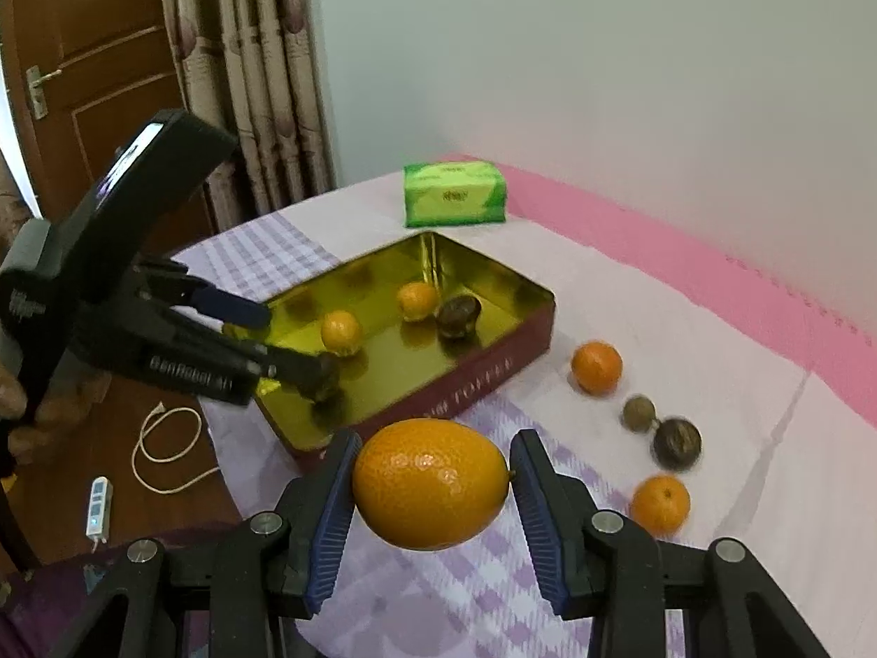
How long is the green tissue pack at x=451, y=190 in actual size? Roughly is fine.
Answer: It's about 13 cm long.
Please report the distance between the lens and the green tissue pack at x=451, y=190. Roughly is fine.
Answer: Somewhere near 52 cm.
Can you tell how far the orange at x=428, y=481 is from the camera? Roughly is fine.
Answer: 9 cm, roughly.
